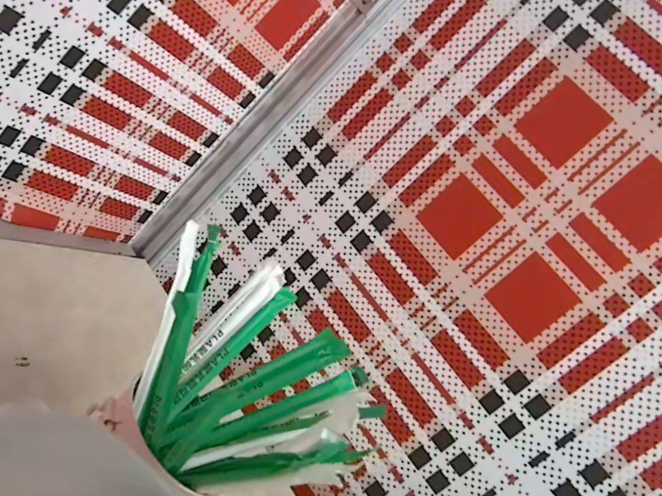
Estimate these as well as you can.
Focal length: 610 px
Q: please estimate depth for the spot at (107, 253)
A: Approximately 730 millimetres
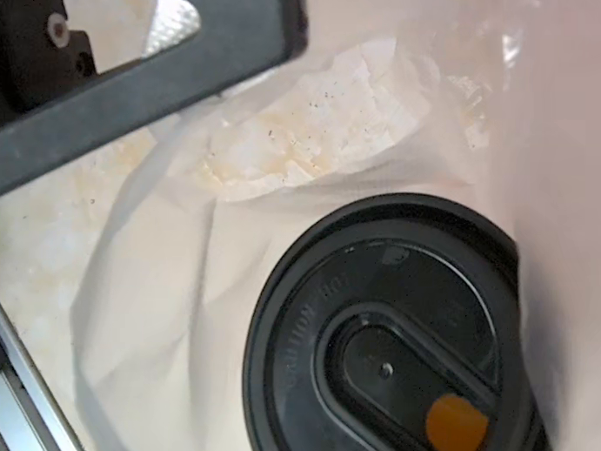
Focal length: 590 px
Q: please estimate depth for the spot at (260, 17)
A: Approximately 99 millimetres
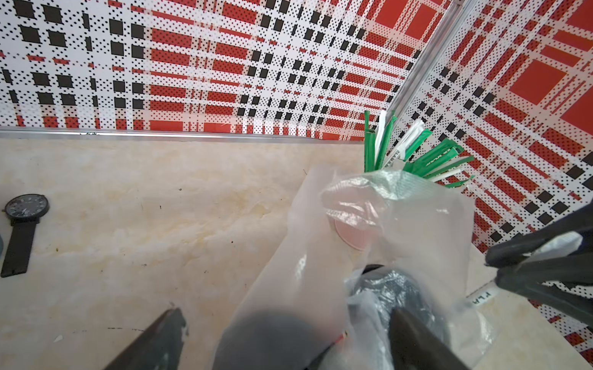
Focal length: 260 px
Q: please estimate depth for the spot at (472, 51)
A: Approximately 674 millimetres
